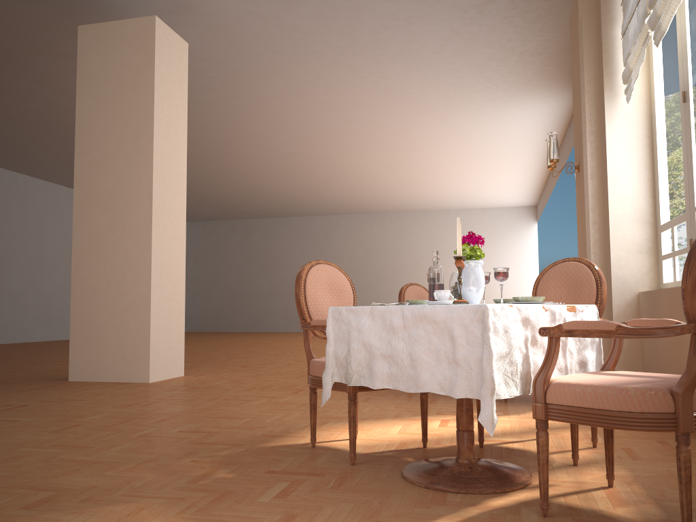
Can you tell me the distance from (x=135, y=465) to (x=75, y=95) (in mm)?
8181

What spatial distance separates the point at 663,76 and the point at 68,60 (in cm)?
708

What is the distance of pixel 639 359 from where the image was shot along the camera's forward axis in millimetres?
4778

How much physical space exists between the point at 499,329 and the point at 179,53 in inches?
221

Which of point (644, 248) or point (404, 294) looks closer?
point (644, 248)

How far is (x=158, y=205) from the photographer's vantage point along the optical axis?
595 cm

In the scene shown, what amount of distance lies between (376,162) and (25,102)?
6.95 metres

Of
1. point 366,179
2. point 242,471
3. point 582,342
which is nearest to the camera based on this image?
point 582,342

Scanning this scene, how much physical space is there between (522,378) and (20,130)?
11.5 meters

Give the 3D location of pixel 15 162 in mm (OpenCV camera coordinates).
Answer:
(-7334, -2327, 13285)

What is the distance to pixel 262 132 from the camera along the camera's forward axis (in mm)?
11172

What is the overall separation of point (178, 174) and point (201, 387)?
92.0 inches

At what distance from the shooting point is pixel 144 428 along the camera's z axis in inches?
136

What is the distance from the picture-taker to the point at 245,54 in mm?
7815

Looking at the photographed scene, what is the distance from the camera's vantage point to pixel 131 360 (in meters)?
5.79

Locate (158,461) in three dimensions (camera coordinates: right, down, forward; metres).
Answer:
(-0.84, 0.86, 2.67)

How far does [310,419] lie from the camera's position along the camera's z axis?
2933mm

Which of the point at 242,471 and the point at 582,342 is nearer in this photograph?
the point at 582,342

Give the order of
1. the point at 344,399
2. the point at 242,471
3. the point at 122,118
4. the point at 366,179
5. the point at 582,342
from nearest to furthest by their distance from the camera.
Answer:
the point at 582,342 < the point at 242,471 < the point at 344,399 < the point at 122,118 < the point at 366,179

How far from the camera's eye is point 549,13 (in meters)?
6.80

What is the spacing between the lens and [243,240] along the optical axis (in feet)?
70.3

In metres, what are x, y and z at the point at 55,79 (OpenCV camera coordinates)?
(-4.17, -2.70, 8.59)
